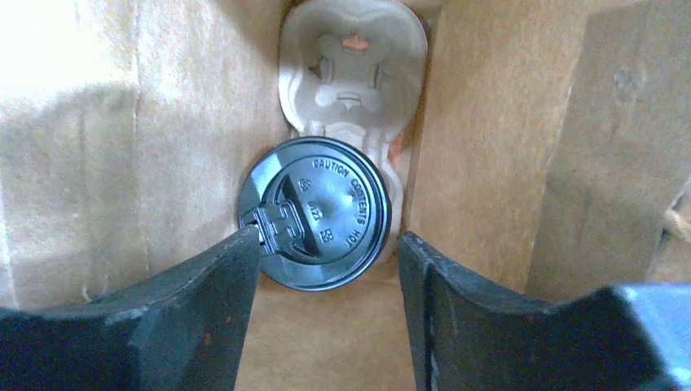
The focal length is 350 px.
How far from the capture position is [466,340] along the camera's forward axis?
6.3 cm

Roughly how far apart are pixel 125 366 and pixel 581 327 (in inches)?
2.68

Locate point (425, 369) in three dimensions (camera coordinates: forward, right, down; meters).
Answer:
(0.091, 0.022, 0.046)

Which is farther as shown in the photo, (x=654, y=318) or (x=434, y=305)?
(x=434, y=305)

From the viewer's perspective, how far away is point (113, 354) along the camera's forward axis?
5.6 centimetres

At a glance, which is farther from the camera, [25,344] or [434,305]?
[434,305]

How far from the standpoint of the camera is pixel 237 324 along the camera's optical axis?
0.11 meters

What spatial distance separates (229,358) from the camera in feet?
0.35

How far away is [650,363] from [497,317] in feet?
0.06

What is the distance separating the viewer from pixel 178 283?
85 mm

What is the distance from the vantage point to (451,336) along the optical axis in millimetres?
70

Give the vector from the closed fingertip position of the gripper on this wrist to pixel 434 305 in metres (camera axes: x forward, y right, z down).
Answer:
(-0.065, 0.028, 0.009)

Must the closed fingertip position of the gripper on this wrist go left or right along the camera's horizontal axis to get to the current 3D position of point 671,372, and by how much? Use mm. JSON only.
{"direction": "right", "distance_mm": 34}

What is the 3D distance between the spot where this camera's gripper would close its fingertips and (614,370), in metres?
0.12

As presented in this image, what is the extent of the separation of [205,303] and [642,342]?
0.09 metres

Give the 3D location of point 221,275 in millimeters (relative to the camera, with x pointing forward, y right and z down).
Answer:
(100, -35, 24)

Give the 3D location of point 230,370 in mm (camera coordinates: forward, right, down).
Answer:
(108, -35, 55)

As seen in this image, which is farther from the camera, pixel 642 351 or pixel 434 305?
pixel 434 305

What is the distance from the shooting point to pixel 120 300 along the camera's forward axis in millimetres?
74

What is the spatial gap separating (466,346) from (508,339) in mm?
18

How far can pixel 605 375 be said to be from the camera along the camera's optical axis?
34 millimetres

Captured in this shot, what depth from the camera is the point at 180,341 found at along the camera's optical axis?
7.5cm
